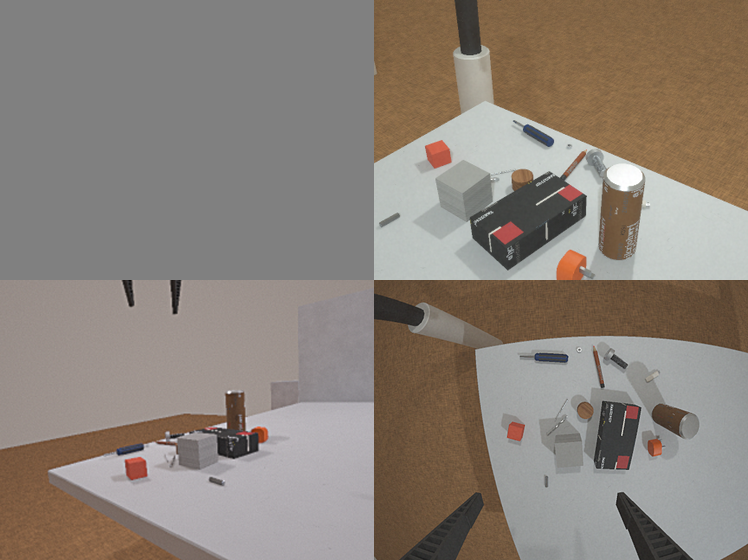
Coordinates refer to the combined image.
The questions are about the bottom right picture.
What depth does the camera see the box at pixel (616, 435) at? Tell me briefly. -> The box at pixel (616, 435) sits about 40.3 cm away.
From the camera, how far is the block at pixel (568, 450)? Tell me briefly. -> About 39.6 cm.
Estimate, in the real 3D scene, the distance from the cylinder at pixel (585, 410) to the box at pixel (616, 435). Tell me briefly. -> I get 8.8 cm.
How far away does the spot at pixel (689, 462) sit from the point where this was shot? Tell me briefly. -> I'd estimate 46.4 cm.
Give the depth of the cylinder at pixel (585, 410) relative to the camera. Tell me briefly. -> 41.1 cm.
